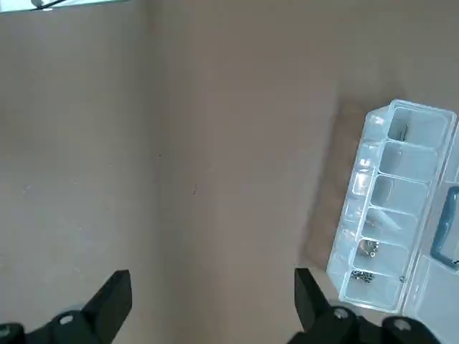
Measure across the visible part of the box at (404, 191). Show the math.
Actual span ≈ 35.8 cm
Edge pixels: (389, 312), (416, 104)
Span in the image = sqrt((416 - 389)^2 + (312 - 104)^2) = 210 px
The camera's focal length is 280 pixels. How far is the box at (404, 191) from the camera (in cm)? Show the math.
Depth = focal length * actual span / span in the image = 280 * 35.8 / 210 = 47.7 cm
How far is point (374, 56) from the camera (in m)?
0.528
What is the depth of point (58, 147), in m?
0.556
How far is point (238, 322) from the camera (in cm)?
59.2
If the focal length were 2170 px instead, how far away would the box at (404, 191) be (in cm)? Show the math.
Depth = focal length * actual span / span in the image = 2170 * 35.8 / 210 = 369.9 cm
